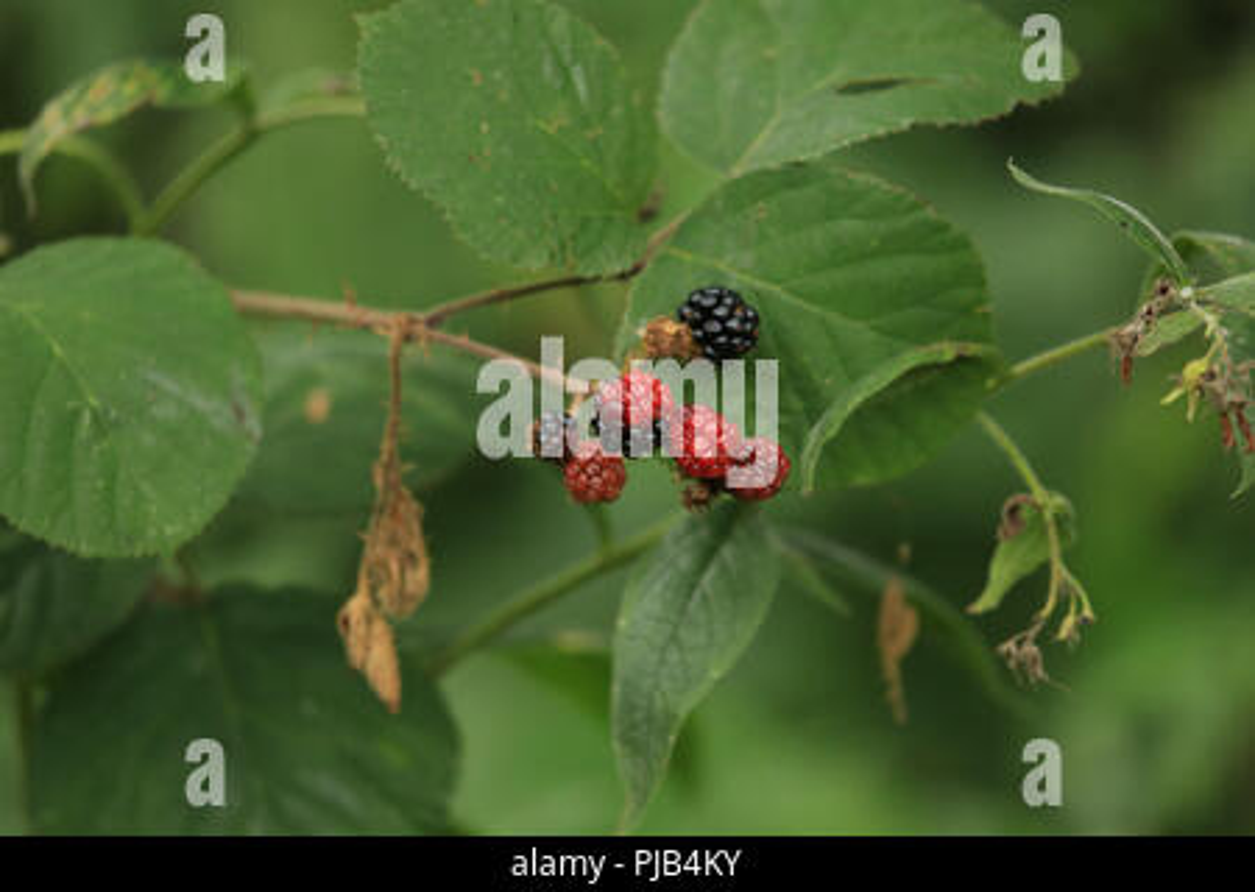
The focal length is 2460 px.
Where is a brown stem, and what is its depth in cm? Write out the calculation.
Location: (386, 327)
Edge pixels: (235, 291), (587, 383)
Size in the image = √((587 − 235)² + (383 − 291)²) = 364 px
Real size ≈ 6.8 cm
Distance = focal length × real size / size in the image = 2460 × 6.8 / 364 = 46.0 cm
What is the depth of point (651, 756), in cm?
42.7
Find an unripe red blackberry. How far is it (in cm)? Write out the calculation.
Location: (631, 413)
Edge pixels: (617, 452), (648, 374)
Size in the image = √((648 − 617)² + (452 − 374)²) = 84 px
Real size ≈ 1.4 cm
Distance = focal length × real size / size in the image = 2460 × 1.4 / 84 = 41.0 cm
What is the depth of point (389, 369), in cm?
54.7
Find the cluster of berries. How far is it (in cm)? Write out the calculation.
Location: (667, 422)
Edge pixels: (564, 480), (757, 341)
Size in the image = √((757 − 564)² + (480 − 341)²) = 238 px
Real size ≈ 4.0 cm
Distance = focal length × real size / size in the image = 2460 × 4.0 / 238 = 41.3 cm
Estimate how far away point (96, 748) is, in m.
0.52
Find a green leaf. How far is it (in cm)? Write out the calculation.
Location: (255, 723)
Edge pixels: (37, 723), (455, 740)
Size in the image = √((455 − 37)² + (740 − 723)²) = 418 px
Real size ≈ 8.9 cm
Distance = focal length × real size / size in the image = 2460 × 8.9 / 418 = 52.4 cm
